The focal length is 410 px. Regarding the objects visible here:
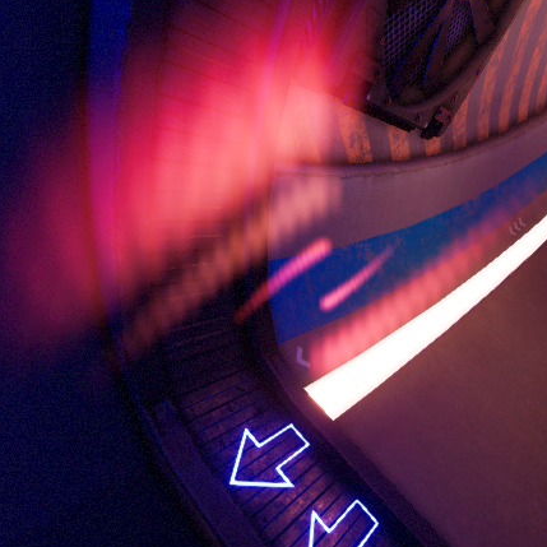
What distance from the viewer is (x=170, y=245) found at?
5.74 m

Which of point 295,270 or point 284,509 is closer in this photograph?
point 284,509

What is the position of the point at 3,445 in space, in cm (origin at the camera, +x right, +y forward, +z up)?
(-256, 429, -166)

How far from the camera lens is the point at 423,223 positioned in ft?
39.5

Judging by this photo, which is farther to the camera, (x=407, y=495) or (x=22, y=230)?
(x=407, y=495)

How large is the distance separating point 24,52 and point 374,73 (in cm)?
498

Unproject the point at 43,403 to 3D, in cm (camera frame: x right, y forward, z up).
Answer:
(-238, 466, -138)

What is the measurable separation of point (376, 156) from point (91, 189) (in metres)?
7.23

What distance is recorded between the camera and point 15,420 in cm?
444

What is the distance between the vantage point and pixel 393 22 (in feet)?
24.2

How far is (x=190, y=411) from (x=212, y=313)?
4.79 ft

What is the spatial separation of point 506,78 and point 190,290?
13787mm

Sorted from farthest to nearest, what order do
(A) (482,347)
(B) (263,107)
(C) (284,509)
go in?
1. (A) (482,347)
2. (B) (263,107)
3. (C) (284,509)

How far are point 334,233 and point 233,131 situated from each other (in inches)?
145

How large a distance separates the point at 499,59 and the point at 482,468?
1202cm

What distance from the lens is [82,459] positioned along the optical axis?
4619mm

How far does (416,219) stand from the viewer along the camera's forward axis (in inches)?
460

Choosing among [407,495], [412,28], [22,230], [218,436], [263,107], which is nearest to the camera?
[22,230]

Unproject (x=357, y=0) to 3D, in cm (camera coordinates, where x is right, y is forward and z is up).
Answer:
(124, 583, 394)

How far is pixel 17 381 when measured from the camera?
4582 mm

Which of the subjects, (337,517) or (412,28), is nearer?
(337,517)

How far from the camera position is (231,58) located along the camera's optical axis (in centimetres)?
558

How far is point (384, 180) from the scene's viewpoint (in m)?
9.90
